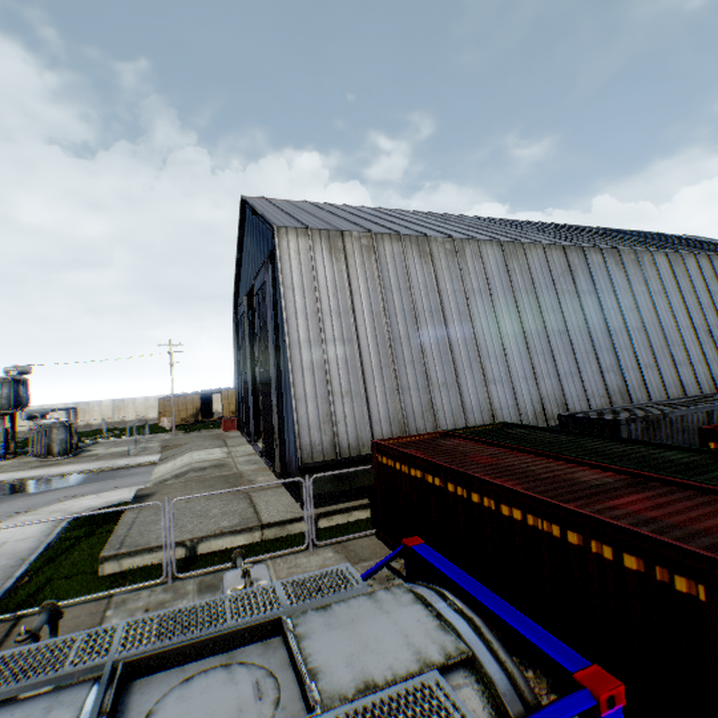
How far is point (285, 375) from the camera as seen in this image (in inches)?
743

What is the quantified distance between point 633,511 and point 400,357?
12139 mm

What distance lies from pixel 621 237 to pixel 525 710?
36397 mm

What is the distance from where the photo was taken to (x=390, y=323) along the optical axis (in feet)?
59.5

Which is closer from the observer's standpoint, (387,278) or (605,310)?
(387,278)

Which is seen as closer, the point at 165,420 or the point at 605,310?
the point at 605,310

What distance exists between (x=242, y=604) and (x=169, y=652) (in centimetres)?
76

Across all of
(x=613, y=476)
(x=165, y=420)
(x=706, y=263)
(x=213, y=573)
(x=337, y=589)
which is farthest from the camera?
(x=165, y=420)

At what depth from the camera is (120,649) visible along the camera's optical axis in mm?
3891

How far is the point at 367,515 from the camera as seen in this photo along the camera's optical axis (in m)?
15.3

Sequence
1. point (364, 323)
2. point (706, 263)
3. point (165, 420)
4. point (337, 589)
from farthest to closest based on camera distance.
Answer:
point (165, 420), point (706, 263), point (364, 323), point (337, 589)

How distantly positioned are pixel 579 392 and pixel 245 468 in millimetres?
17331

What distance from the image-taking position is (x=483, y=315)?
19938mm

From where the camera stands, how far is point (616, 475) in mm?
8069

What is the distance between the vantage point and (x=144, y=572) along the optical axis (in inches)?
486

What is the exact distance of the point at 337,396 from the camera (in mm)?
16502

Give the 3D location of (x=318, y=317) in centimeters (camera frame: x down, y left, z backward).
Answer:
(-171, 160, -1716)

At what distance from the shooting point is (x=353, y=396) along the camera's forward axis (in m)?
16.7

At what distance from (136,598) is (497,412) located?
47.4ft

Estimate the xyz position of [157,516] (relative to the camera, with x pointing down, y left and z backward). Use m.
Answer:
(5.61, 7.17, -15.76)

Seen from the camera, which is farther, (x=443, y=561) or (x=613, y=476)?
(x=613, y=476)

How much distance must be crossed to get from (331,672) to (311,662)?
0.21 metres

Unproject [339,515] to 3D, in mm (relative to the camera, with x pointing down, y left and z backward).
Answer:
(5372, 634, -14946)
